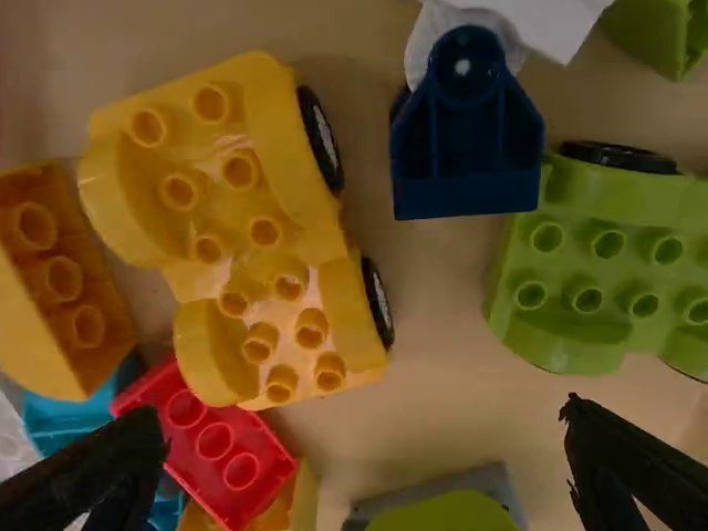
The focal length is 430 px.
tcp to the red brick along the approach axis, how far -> 3.7 centimetres
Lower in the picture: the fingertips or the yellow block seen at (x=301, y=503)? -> The yellow block seen at (x=301, y=503)
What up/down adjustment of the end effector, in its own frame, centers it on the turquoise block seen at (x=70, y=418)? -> Down 3.5 centimetres
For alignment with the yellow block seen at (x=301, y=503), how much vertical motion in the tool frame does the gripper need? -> Down 7.6 centimetres
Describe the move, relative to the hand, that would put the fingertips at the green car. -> Right 6.4 centimetres, then up 2.2 centimetres, then forward 3.3 centimetres
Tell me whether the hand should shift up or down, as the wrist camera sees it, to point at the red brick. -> Down
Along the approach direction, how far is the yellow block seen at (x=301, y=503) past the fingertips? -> 3.5 centimetres
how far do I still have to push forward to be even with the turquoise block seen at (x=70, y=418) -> 3.6 centimetres
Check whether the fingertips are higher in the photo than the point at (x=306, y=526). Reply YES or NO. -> YES
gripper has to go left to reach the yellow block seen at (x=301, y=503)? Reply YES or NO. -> YES
